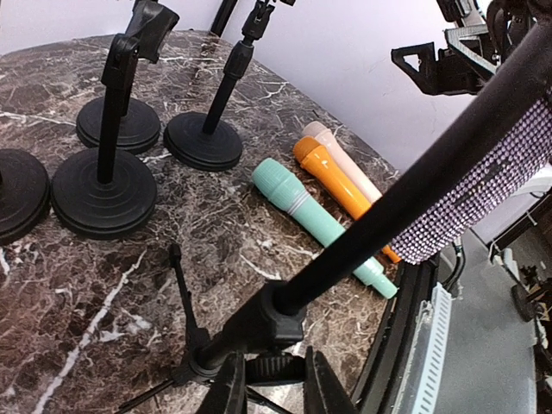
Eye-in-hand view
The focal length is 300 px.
Looking through the camera, the point at x=241, y=226 is about 327 millimetres away.
In this image, the depth of the point at x=469, y=50 is roughly 205 millimetres.
The distance between the lens and the point at x=495, y=390 is 326 millimetres.
Checking the point at x=76, y=56 against the point at x=341, y=284, the one with less depth is the point at x=341, y=284.
